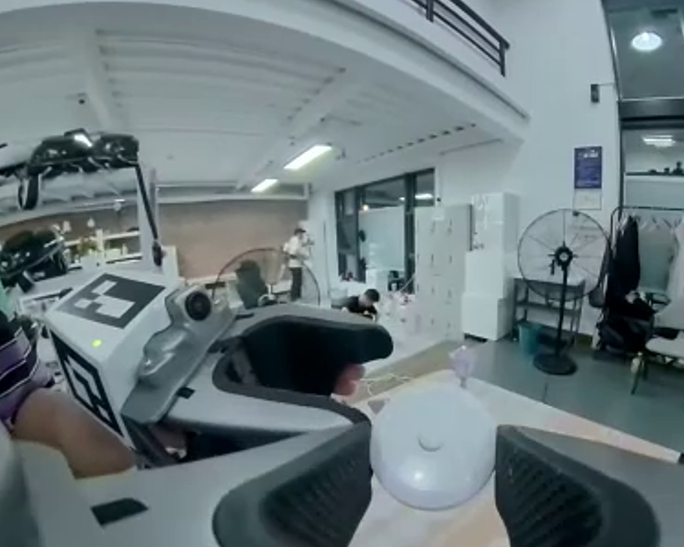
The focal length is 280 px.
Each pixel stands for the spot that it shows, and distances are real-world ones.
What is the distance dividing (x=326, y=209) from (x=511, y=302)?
16.173 feet

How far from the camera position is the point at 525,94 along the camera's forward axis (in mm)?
2474

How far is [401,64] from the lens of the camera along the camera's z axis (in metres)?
1.71

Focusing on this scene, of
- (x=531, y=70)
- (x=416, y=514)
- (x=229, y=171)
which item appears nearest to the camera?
(x=416, y=514)

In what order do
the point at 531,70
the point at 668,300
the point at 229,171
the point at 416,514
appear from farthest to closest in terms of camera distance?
the point at 229,171 → the point at 531,70 → the point at 668,300 → the point at 416,514

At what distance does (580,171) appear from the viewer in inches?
81.40

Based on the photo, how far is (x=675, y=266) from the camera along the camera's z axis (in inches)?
49.65

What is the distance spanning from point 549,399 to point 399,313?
9.109 ft

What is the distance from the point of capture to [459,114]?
2304 millimetres

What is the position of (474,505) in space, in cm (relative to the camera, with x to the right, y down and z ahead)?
(21.4, 43.6, 37.2)

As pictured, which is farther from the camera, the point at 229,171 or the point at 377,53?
the point at 229,171

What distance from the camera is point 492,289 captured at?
8.855 ft

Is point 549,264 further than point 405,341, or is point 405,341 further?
point 405,341

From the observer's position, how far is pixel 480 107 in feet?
7.10

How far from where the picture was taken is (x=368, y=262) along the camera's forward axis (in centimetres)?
594.9

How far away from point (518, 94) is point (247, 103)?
2896 millimetres

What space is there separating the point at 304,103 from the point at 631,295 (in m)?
4.10

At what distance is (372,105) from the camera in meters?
2.87

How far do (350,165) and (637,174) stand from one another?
4.92m

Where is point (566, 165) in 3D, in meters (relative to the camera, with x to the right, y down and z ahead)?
(2.267, -1.229, 2.196)

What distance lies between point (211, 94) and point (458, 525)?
3.46m

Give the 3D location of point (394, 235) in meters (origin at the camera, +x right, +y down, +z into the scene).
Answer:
(0.955, -0.732, 5.160)

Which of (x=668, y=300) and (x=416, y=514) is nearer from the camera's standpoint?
(x=416, y=514)
